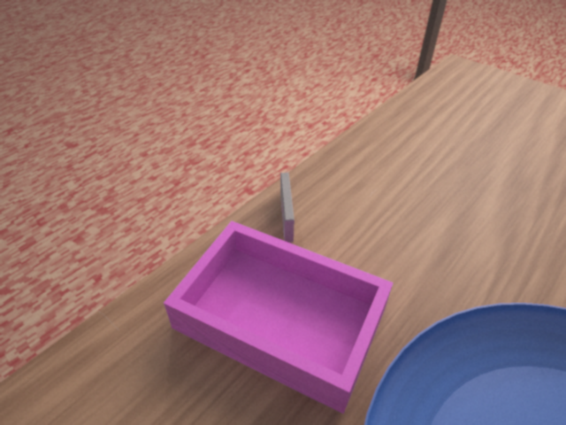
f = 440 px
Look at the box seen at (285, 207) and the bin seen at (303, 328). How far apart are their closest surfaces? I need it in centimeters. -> 2.4
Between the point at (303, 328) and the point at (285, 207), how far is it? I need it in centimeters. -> 10.8
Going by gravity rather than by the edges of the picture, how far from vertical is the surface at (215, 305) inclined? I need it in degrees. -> 90
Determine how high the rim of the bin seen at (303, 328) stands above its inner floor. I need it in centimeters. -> 2.5
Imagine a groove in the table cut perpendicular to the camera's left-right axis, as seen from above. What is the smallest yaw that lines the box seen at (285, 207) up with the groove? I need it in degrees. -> 4
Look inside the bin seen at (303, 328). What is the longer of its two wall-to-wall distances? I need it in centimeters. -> 12.1
